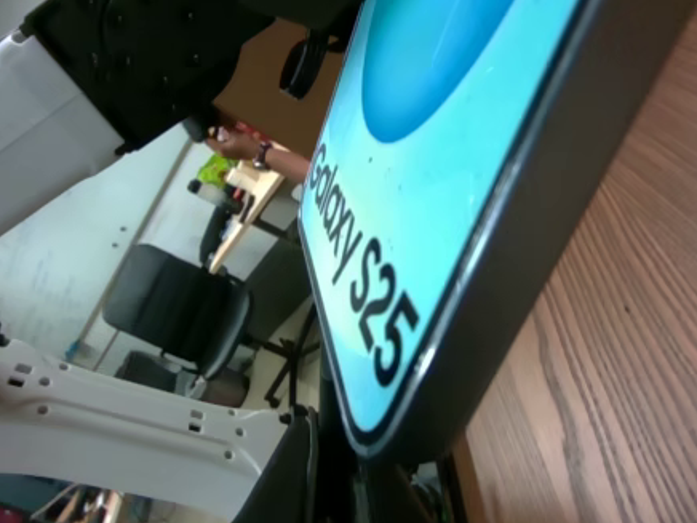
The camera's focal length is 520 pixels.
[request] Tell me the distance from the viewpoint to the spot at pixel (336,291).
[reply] 68 millimetres
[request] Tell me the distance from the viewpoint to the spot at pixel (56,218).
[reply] 2965 millimetres
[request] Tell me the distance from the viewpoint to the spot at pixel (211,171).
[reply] 2515 millimetres
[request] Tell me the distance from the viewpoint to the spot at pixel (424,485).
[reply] 429 millimetres
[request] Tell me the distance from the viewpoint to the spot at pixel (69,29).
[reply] 180 millimetres
